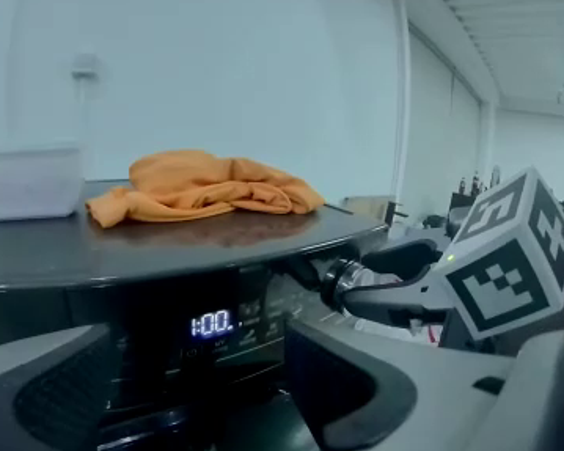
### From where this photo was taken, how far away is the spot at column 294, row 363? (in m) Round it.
0.09

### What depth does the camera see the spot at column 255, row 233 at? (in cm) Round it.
25

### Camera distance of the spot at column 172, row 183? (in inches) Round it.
11

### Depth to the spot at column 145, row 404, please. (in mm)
163

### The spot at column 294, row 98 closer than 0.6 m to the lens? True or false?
false

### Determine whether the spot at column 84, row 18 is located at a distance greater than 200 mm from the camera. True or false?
true

